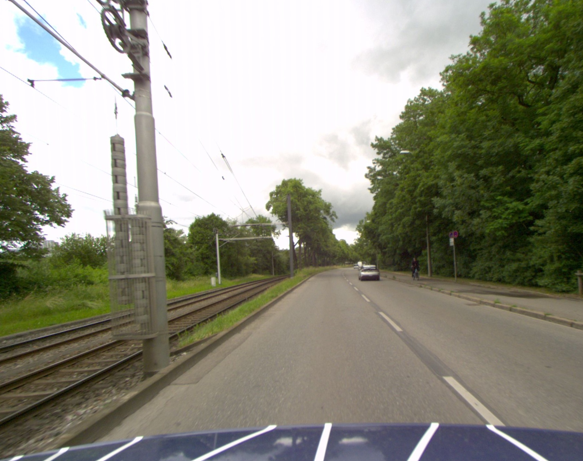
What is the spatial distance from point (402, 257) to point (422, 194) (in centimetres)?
2802

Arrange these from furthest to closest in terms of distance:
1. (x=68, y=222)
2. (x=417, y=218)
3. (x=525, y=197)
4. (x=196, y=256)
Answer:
(x=196, y=256)
(x=68, y=222)
(x=417, y=218)
(x=525, y=197)

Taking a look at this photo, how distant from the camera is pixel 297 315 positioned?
10.3 metres

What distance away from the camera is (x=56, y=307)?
1694cm

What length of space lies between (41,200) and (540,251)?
24889 mm

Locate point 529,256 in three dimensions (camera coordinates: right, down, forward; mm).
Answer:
(10300, 1070, 12373)

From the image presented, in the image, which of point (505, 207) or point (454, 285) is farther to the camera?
point (454, 285)

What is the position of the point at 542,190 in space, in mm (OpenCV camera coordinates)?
(9091, -1460, 10572)

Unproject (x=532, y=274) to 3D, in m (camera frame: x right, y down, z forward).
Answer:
(9.99, 1.80, 11.77)

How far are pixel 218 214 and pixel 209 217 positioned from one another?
149 centimetres

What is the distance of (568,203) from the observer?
9524 mm

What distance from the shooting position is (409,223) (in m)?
21.5

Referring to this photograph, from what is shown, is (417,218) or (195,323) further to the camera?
(417,218)

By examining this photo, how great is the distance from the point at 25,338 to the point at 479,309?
53.8 ft

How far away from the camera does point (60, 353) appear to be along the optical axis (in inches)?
390

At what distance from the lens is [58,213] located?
890 inches

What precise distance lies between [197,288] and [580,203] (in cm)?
3294

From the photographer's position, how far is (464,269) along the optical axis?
19030 millimetres

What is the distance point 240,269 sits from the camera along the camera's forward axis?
2405 inches

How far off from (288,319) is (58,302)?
40.2 feet

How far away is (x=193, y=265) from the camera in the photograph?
47.1 metres

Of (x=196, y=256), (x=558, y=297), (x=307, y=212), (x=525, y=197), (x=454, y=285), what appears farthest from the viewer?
(x=196, y=256)

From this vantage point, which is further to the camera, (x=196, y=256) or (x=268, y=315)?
(x=196, y=256)
